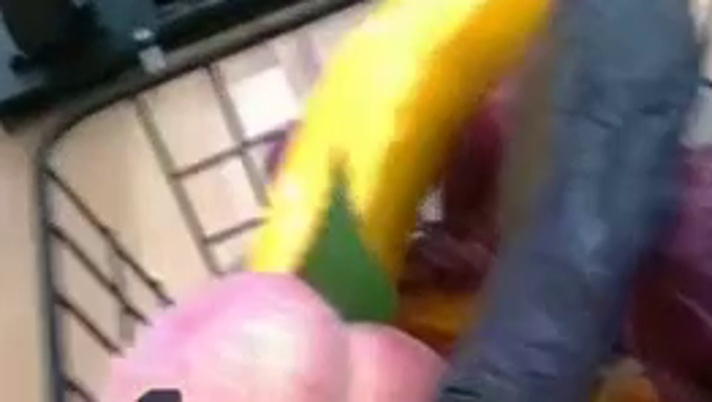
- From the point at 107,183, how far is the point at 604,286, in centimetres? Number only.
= 35.2
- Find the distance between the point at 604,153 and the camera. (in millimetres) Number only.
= 155
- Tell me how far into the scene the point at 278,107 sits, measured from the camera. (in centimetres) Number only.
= 46.5
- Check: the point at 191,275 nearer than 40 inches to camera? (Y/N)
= Y
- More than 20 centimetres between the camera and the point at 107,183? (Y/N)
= Y
